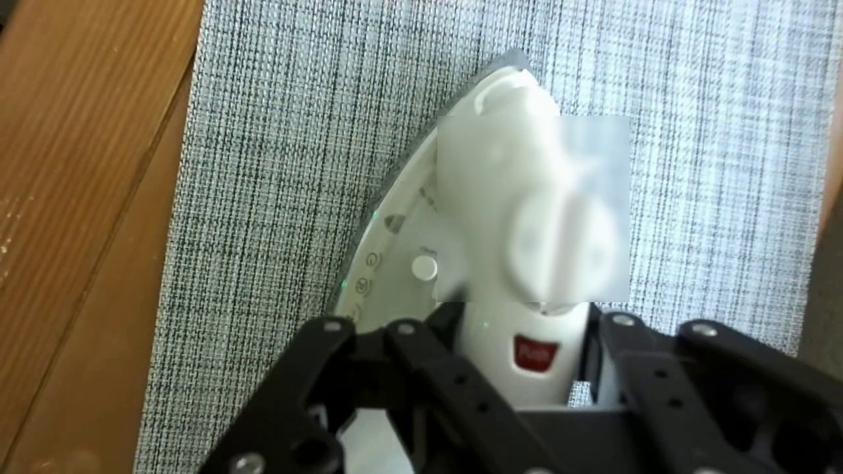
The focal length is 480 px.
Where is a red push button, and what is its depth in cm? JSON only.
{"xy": [535, 353], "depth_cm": 12.9}
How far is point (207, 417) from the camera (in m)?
0.228
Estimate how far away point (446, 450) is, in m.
0.089
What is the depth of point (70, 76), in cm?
22.1
